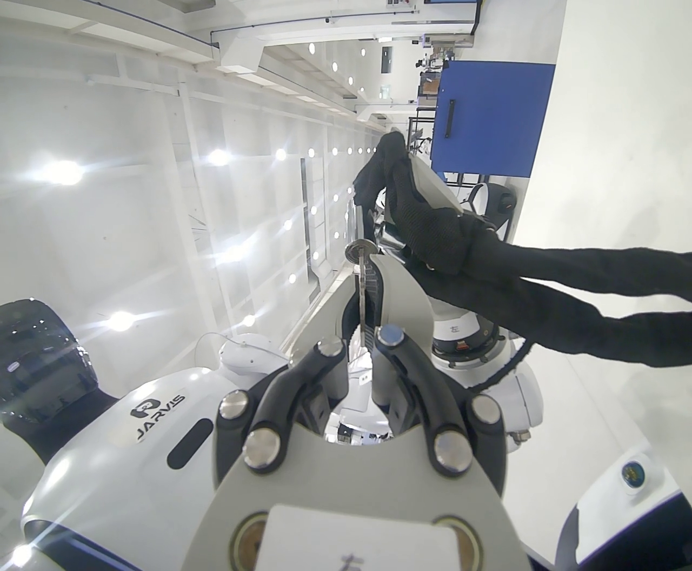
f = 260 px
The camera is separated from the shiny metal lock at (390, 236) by 7.4 inches.
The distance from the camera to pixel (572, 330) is 5.6 inches.
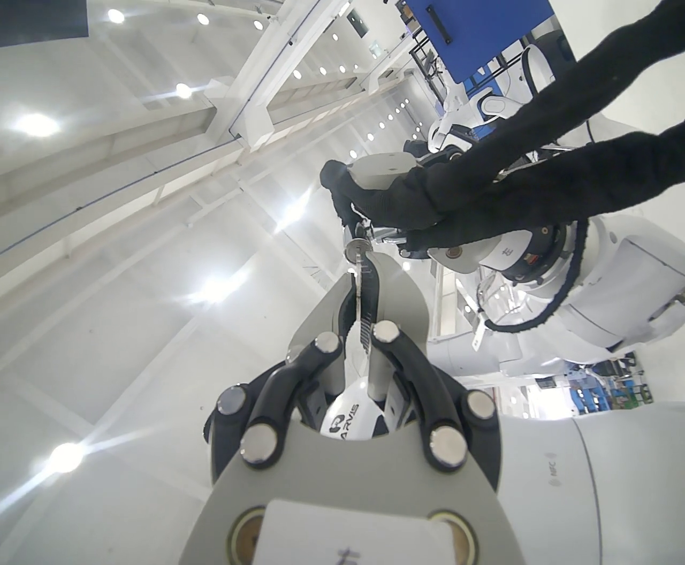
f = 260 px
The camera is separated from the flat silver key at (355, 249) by 6.6 inches.
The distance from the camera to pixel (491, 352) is 17.7 inches.
